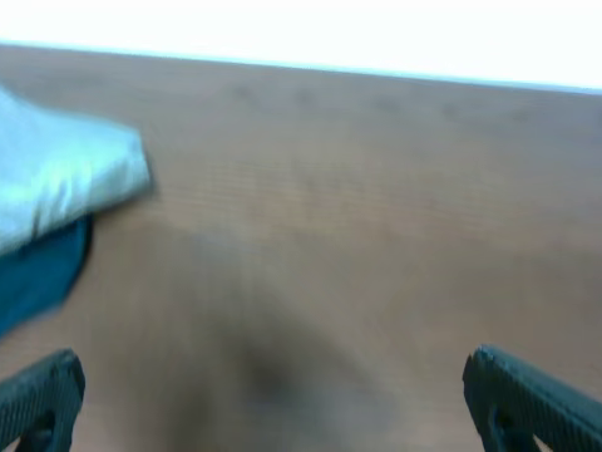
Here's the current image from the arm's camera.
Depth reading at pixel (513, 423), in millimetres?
Approx. 79 millimeters
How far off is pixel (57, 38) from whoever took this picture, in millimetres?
Approx. 572 millimeters
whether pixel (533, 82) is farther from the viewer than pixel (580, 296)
Yes
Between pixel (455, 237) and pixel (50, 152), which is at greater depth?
Pixel (455, 237)
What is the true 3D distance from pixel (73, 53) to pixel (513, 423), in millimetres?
Approx. 670 millimeters
